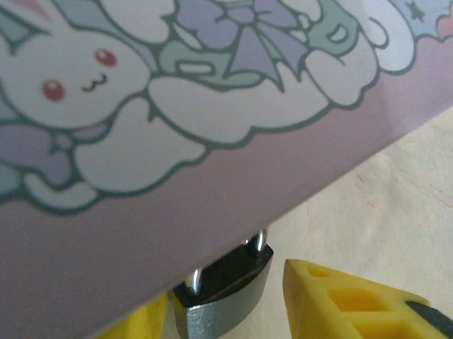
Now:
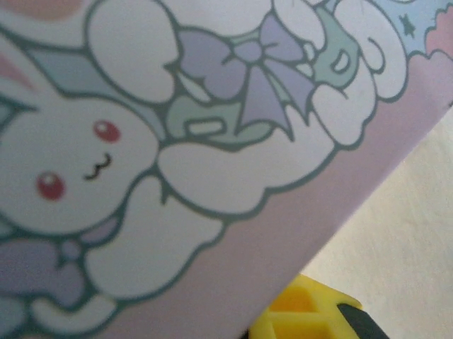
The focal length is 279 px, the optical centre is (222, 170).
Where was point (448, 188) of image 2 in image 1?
out of view
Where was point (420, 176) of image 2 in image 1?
out of view
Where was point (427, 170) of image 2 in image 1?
out of view
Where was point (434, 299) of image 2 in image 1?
out of view
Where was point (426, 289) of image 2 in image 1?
out of view
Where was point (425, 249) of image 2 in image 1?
out of view
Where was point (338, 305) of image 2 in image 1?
on the gripper
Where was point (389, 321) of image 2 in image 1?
out of view
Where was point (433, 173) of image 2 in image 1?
out of view
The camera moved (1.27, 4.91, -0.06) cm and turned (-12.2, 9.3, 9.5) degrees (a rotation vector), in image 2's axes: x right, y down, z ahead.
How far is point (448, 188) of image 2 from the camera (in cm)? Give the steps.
Match in image 1: out of view, so can't triangulate
Estimated depth ≈ 22.7 cm
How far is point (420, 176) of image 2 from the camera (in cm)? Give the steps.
Match in image 1: out of view, so can't triangulate
Estimated depth ≈ 20.6 cm
